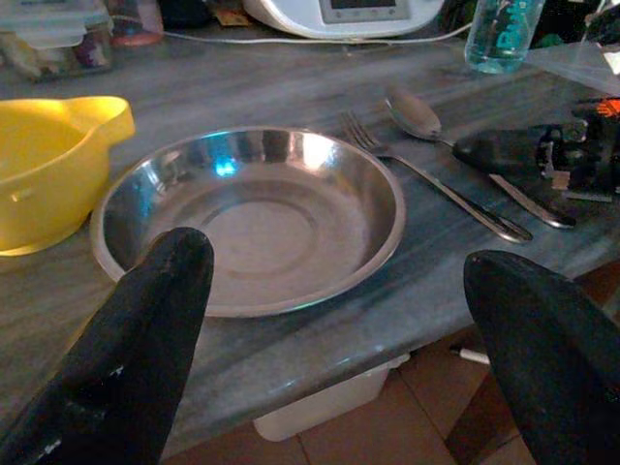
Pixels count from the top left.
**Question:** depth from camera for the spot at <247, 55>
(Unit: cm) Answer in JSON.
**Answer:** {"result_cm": 48.8}

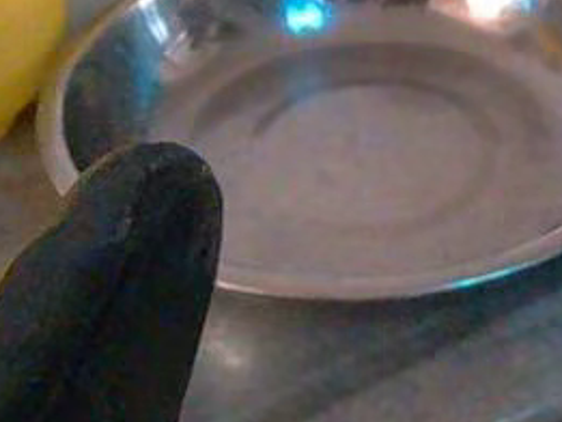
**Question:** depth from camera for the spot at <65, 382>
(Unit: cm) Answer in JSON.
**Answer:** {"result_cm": 6.8}

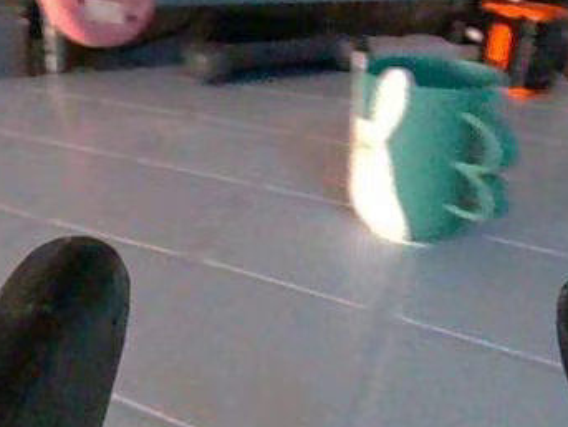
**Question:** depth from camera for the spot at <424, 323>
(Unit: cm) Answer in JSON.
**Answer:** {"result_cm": 30.9}

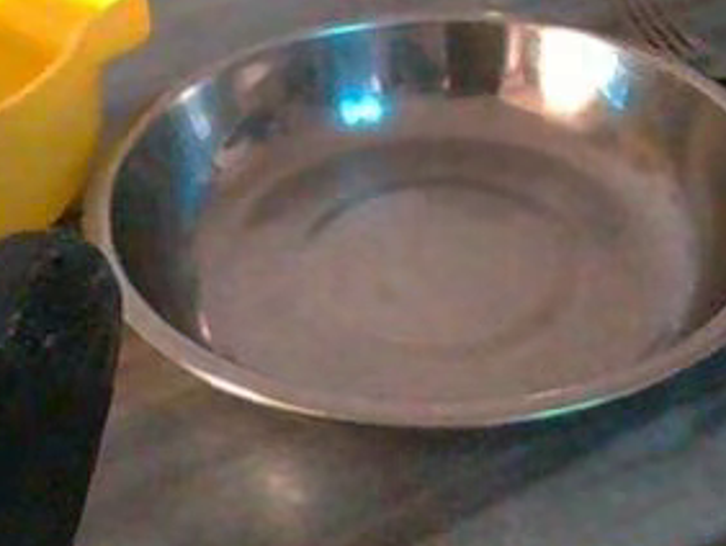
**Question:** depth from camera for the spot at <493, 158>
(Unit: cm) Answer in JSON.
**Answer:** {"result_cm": 28.1}

